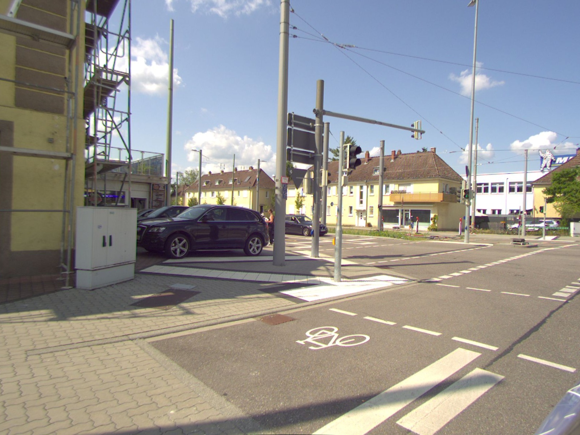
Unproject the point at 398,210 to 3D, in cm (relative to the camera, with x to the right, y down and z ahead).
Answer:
(1429, -92, 4747)

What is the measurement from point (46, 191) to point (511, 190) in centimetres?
7790

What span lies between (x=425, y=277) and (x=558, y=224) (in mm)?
38252

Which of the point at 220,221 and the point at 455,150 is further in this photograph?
the point at 455,150

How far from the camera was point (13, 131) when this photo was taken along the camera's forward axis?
6.81m

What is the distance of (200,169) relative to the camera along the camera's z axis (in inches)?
1704

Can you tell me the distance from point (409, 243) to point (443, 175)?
27.6m

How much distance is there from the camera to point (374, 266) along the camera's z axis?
37.3ft

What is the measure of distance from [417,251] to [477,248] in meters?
3.48

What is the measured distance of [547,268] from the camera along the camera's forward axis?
36.1ft

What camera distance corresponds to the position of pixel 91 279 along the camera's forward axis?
634 centimetres

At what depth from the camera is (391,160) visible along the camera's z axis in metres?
51.8

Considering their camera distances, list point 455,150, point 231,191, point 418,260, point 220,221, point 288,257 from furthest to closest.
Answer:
point 231,191 → point 455,150 → point 418,260 → point 288,257 → point 220,221

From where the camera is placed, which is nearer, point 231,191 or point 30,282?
point 30,282

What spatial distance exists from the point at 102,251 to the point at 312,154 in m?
8.47

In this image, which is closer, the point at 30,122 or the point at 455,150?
the point at 30,122

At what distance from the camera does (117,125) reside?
9.17m

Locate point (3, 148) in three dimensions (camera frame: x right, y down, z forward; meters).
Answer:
(-4.59, -1.07, 5.75)

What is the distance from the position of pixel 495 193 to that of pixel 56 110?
78.2m

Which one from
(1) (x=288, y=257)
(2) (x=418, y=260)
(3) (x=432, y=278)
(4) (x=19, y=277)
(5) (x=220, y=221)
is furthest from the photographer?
(2) (x=418, y=260)

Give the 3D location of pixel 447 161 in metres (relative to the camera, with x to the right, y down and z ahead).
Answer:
(21.51, -7.31, 48.90)

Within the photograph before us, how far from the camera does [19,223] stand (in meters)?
6.91

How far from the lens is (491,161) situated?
1091 inches
